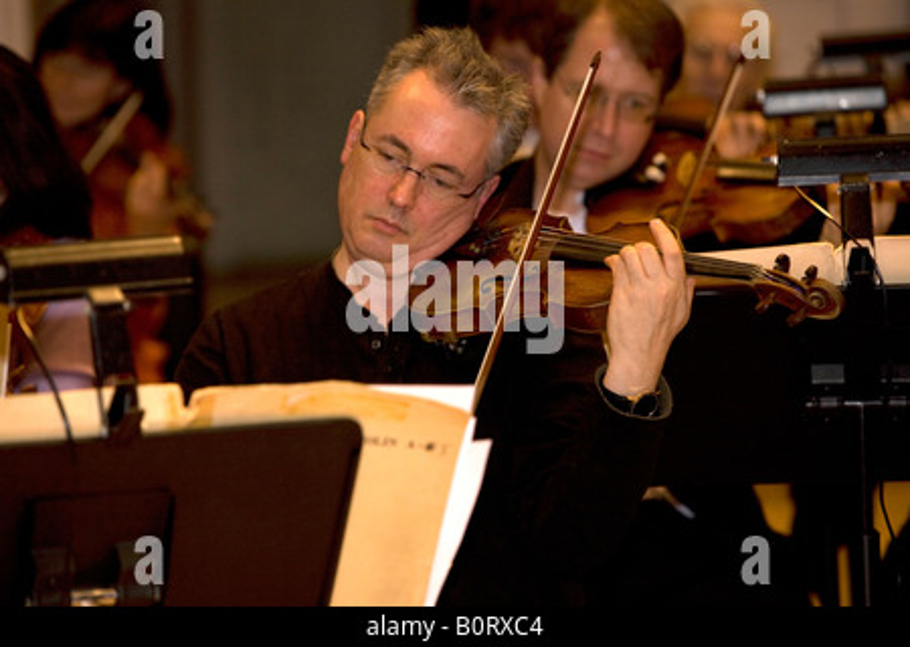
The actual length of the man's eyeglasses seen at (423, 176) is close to 0.15 m.
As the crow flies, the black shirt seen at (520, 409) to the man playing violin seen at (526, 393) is 0.02 m.
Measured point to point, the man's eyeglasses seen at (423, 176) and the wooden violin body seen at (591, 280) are 0.24 m apart.
